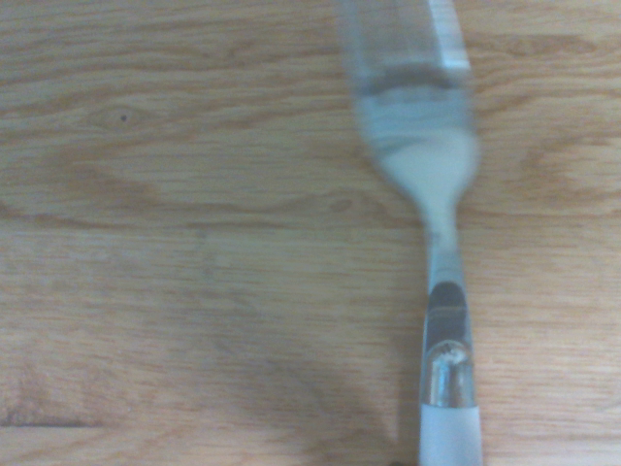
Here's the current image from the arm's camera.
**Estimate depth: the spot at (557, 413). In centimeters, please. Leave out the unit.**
14.6

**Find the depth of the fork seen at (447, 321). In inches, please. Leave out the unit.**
5.7

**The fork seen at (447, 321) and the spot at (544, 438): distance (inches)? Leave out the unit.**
1.5

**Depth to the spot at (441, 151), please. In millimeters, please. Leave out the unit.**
150

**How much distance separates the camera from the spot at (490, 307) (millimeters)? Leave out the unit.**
149

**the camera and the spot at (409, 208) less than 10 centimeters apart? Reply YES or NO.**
NO

